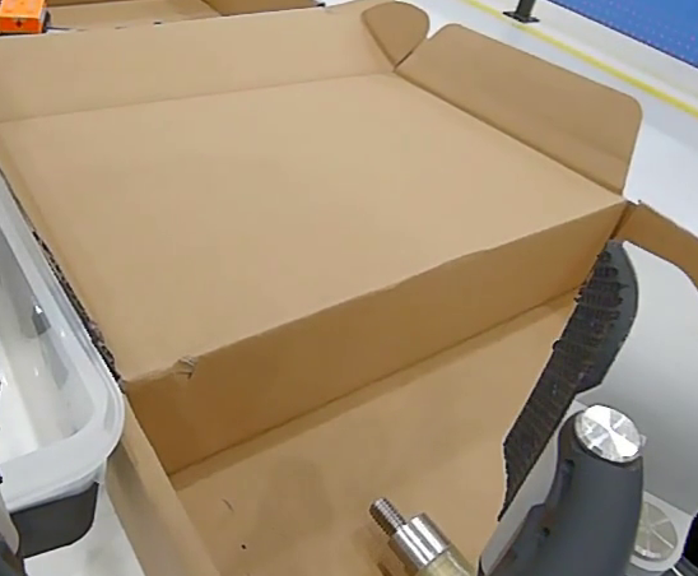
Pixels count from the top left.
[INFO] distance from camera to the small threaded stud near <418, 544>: 24 centimeters
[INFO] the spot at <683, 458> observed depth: 9 centimeters
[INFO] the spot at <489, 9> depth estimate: 294 centimeters
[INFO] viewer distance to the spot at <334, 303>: 25 centimeters
